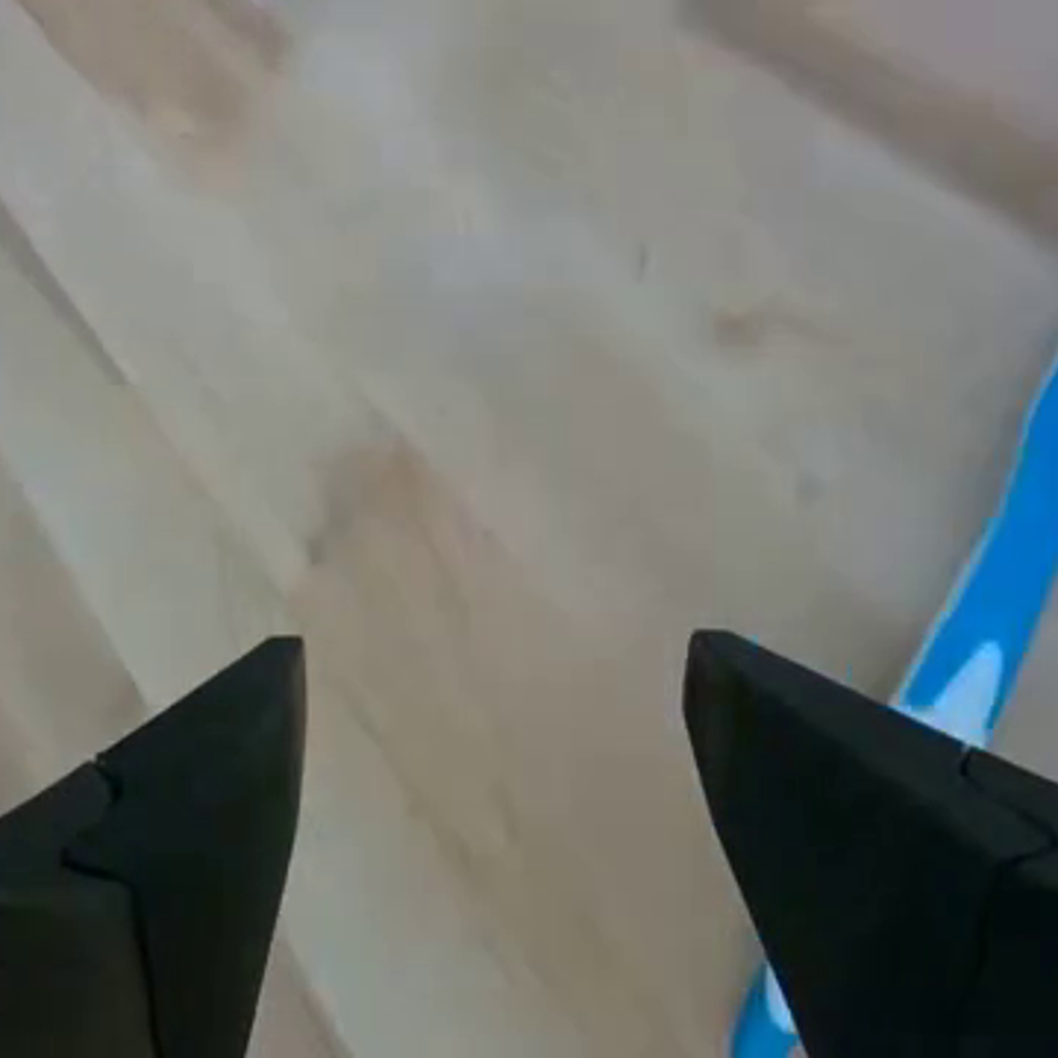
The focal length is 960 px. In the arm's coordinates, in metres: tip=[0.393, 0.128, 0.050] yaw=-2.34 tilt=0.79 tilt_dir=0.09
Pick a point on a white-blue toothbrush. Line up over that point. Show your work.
White-blue toothbrush: pixel (953, 689)
Where the gripper would land: (694, 669)
Gap right in the image ≈ 0.037 m
Gap up in the image ≈ -0.003 m
Image right, in the arm's axes = (cos(yaw), sin(yaw)) = (cos(-2.34), sin(-2.34)) = (-0.696, -0.718)
Image up, in the arm's axes = (-sin(yaw), cos(yaw)) = (0.718, -0.696)
Move = gap right × image right + gap up × image up = 0.037 × (-0.696, -0.718) + (-0.003) × (0.718, -0.696) = (-0.028, -0.024) m
Goal = tip + move = (0.393, 0.128) + (-0.028, -0.024) = (0.365, 0.104) m
Distance to move = √((-0.028)² + (-0.024)²) = 0.037 m
Already lined up (within 0.02 m)? 0.037 ≥ 0.02, so no
